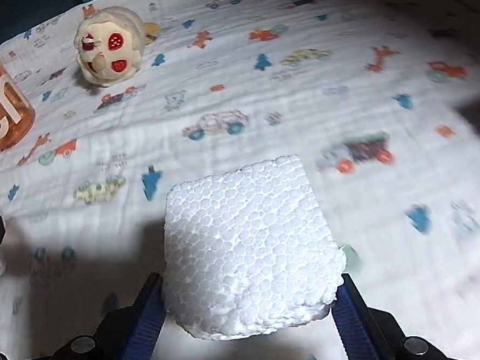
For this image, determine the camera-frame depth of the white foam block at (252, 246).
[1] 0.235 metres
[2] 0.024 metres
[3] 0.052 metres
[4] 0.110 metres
[4]

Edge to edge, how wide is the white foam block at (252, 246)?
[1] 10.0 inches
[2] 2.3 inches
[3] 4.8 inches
[2]

